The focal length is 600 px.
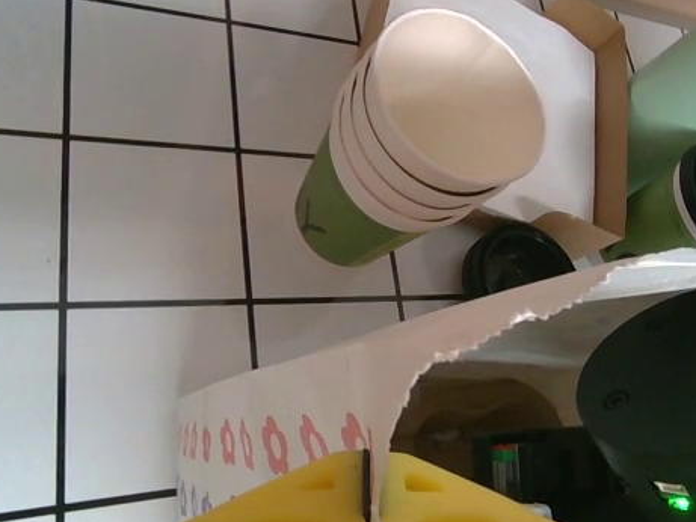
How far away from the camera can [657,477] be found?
0.411ft

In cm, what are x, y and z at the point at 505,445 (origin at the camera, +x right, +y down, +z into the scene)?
(5.9, 6.9, 22.1)

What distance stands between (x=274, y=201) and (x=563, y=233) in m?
0.21

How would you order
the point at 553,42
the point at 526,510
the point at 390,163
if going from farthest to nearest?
the point at 553,42
the point at 390,163
the point at 526,510

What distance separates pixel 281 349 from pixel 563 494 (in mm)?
183

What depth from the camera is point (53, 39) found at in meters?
0.36

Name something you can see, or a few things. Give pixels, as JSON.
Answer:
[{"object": "bag", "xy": [313, 391]}]

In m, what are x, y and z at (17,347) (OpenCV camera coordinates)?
(-0.165, 0.043, 0.300)

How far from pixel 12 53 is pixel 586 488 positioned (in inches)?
14.70

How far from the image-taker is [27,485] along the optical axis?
0.928 feet

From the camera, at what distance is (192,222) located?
1.169 feet

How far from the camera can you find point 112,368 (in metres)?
0.31

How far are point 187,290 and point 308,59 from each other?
0.637 ft

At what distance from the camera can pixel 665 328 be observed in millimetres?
147

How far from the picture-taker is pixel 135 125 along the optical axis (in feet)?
1.19

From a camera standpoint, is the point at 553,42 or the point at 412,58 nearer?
the point at 412,58

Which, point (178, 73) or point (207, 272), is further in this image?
point (178, 73)

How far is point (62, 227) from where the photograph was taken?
0.33 metres
